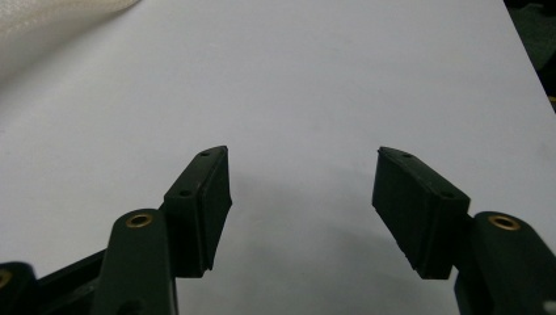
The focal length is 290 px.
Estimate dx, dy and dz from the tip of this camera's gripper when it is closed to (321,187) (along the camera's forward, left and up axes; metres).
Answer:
(0.022, -0.012, -0.007)

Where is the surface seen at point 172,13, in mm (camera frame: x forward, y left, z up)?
(234, 87, 118)

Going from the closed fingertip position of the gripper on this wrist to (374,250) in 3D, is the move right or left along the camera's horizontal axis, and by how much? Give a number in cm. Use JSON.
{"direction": "right", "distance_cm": 3.1}

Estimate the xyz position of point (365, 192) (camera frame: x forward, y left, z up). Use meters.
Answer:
(0.132, -0.041, -0.016)

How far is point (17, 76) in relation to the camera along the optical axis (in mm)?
188

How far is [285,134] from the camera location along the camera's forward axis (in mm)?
154

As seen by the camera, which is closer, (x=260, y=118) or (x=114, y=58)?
(x=260, y=118)

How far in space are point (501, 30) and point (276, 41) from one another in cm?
16.8

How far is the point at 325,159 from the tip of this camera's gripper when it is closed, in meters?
0.035

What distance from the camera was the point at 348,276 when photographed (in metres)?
0.110

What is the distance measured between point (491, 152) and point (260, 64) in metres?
0.142

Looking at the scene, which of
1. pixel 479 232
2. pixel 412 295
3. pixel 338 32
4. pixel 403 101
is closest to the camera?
pixel 479 232

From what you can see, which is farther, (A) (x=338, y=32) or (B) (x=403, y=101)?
(A) (x=338, y=32)

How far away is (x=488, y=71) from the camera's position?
0.182m

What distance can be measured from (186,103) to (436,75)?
0.516 feet

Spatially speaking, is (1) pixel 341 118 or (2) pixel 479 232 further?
(1) pixel 341 118

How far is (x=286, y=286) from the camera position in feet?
0.356

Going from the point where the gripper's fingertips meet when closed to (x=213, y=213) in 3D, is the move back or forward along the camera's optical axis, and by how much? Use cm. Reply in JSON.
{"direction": "back", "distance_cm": 3.3}

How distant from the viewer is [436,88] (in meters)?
0.173

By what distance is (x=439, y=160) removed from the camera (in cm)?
14.1

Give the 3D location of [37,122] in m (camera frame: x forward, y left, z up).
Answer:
(0.163, 0.139, 0.020)

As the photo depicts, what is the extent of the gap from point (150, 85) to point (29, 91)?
76mm

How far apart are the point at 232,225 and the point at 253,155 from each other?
0.126 feet

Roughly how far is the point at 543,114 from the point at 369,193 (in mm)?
117

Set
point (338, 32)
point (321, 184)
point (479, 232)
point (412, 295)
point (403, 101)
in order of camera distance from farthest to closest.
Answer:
point (338, 32)
point (403, 101)
point (321, 184)
point (412, 295)
point (479, 232)

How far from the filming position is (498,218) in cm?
6.5

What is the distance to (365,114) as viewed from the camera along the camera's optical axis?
161 mm
